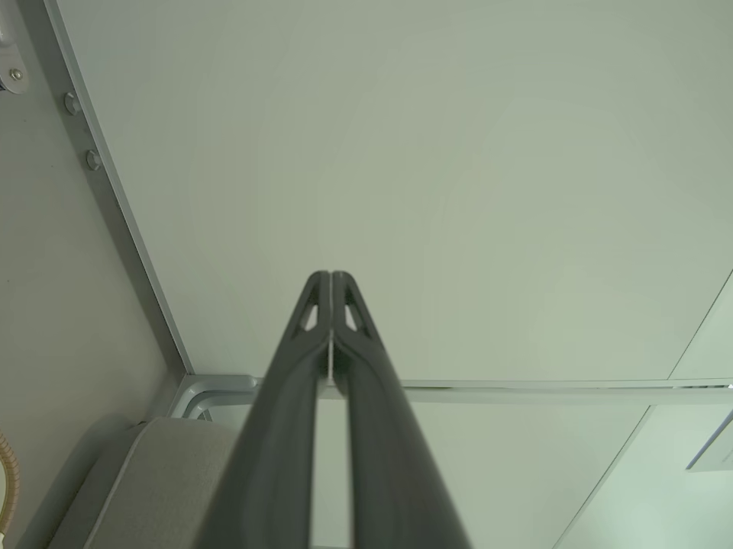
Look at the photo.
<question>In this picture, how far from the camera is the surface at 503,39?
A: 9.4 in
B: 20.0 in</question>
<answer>B</answer>
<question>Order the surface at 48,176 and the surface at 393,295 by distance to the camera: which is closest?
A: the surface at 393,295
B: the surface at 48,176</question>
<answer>B</answer>
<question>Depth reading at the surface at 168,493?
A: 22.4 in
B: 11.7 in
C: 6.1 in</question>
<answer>A</answer>
